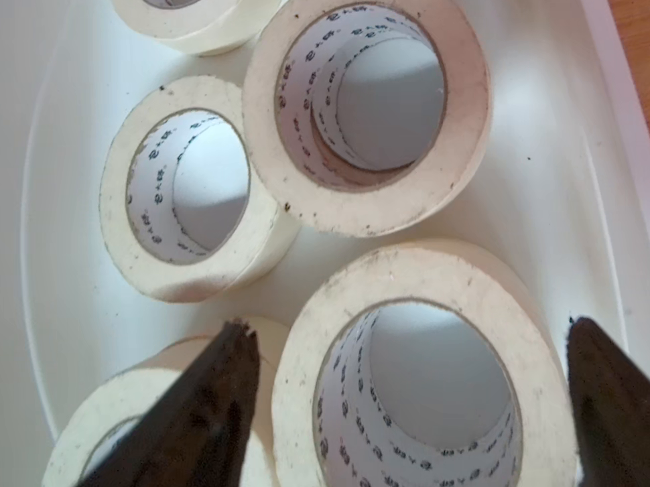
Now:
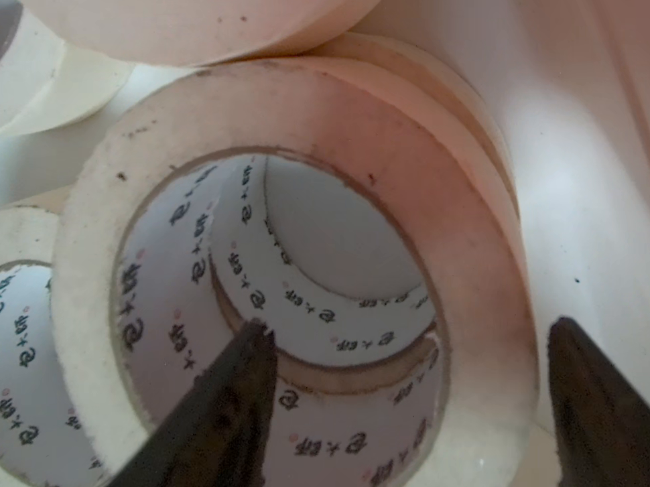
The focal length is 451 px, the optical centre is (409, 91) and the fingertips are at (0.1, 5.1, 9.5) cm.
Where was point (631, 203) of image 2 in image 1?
[566, 109]
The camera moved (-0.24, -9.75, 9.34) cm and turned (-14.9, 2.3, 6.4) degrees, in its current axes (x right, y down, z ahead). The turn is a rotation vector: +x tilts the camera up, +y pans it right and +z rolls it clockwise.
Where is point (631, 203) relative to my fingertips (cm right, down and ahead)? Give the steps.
Match in image 1: (566, 109)
Lens distortion: small
Corrected for the turn = (566, 109) rotated by (14.9, -2.3, -6.4) degrees = (544, -26)
Shift in y = -26 - 203 = -229 px
Pixels from centre = -26 - 91 = -117 px
Depth = (focal length · move down - pixels from centre · move ahead) / shift = (451 · (-9.75) - (-117) · 9.34) / (-229) = (-4397.25 - (-1092.78)) / (-229) = -3304.47 / (-229) = 14.4 cm
Right of the camera ≈ 7.1 cm
Down from the camera ≈ 3.4 cm
From the fingertips = (right, down, depth) - fingertips = (7.1, 3.4, 14.4) - (0.1, 5.1, 9.5) = (7.0, -1.7, 4.9) cm
Would the fingertips close on that exact spot? no
